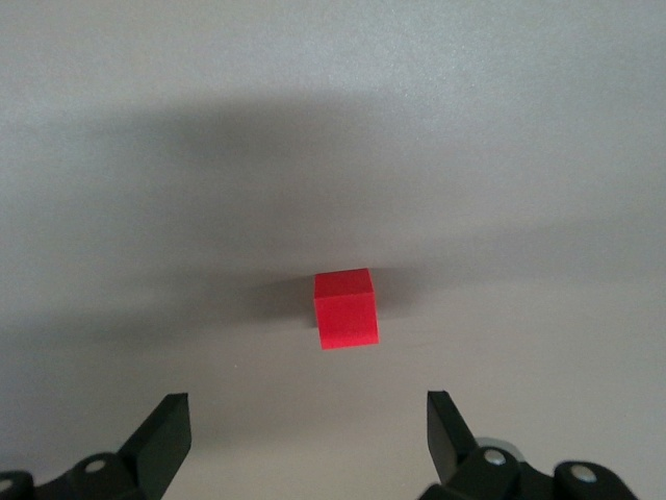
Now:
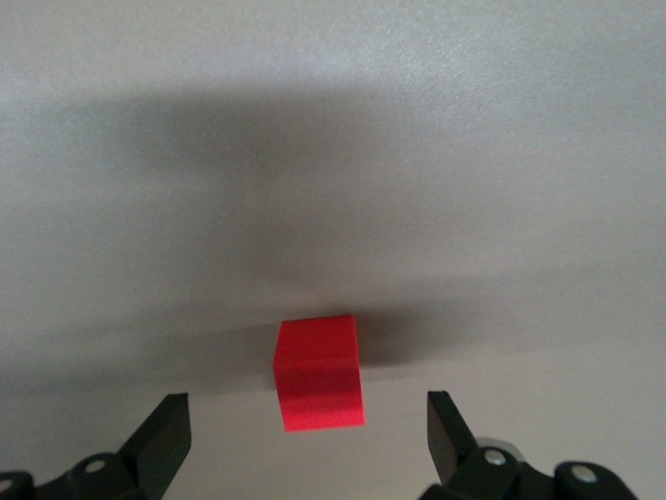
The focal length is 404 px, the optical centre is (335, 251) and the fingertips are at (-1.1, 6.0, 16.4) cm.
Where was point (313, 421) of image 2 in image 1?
[344, 341]
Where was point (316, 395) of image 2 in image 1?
[345, 321]
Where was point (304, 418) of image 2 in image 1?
[337, 339]
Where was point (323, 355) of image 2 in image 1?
[349, 293]
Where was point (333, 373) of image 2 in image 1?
[357, 305]
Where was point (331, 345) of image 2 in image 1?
[354, 286]
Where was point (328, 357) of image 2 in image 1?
[352, 293]
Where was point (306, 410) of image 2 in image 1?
[338, 333]
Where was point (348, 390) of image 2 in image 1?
[367, 317]
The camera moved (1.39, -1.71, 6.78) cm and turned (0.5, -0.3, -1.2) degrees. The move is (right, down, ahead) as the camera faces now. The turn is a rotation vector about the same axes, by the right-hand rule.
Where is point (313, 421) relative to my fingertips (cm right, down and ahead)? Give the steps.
In image 1: (344, 341)
Lens distortion: small
With the camera's turn undone = (344, 341) rotated by (-0.5, 0.3, 1.2) degrees = (344, 345)
Parallax in y = 345 − 421 = -76 px
Pixels from centre = 345 − 251 = 94 px
Depth = (focal length × move down − pixels from centre × move ahead) ÷ parallax = (404 × (-1.71) − 94 × 6.78) ÷ (-76) = (-690.84 − 637.32) ÷ (-76) = -1328.16 ÷ (-76) = 17.5 cm
Right of the camera = (x − centre x) × depth ÷ focal length = (313 − 335) × 17.5 ÷ 404 = -1.0 cm
Down from the camera = (y − centre y) × depth ÷ focal length = (421 − 251) × 17.5 ÷ 404 = 7.4 cm
From the fingertips = (right, down, depth) − fingertips = (-1.0, 7.4, 17.5) − (-1.1, 6.0, 16.4) = (0.1, 1.4, 1.1) cm
If I closed now, would that point be between the fingertips? maybe
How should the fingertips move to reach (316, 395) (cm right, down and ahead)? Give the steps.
In image 1: (345, 321)
Lens distortion: small
With the camera's turn undone = (345, 321) rotated by (-0.5, 0.3, 1.2) degrees = (346, 325)
Parallax in y = 325 − 395 = -70 px
Pixels from centre = 325 − 251 = 74 px
Depth = (focal length × move down − pixels from centre × move ahead) ÷ parallax = (404 × (-1.71) − 74 × 6.78) ÷ (-70) = (-690.84 − 501.72) ÷ (-70) = -1192.56 ÷ (-70) = 17.0 cm
Right of the camera = (x − centre x) × depth ÷ focal length = (316 − 335) × 17.0 ÷ 404 = -0.8 cm
Down from the camera = (y − centre y) × depth ÷ focal length = (395 − 251) × 17.0 ÷ 404 = 6.1 cm
From the fingertips = (right, down, depth) − fingertips = (-0.8, 6.1, 17.0) − (-1.1, 6.0, 16.4) = (0.3, 0.1, 0.6) cm
If I closed now, would that point be between the fingertips? maybe
